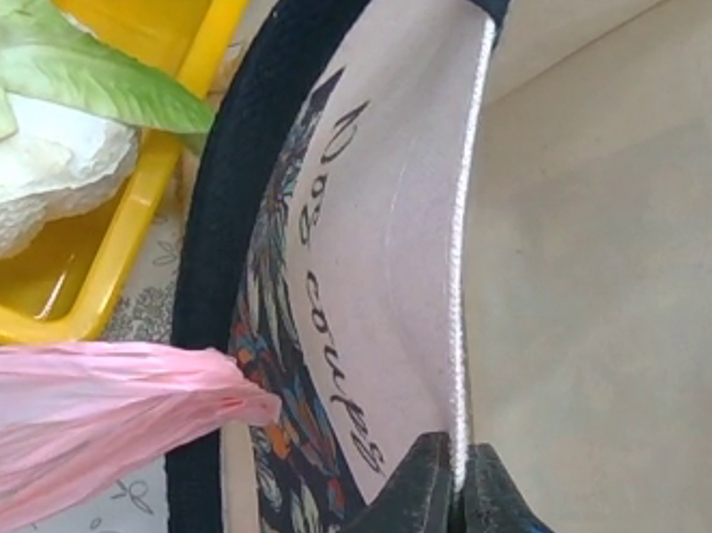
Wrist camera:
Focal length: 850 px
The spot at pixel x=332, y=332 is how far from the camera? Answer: 16.6 cm
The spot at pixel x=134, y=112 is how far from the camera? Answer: 29.8 cm
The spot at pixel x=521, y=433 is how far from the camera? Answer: 36.2 cm
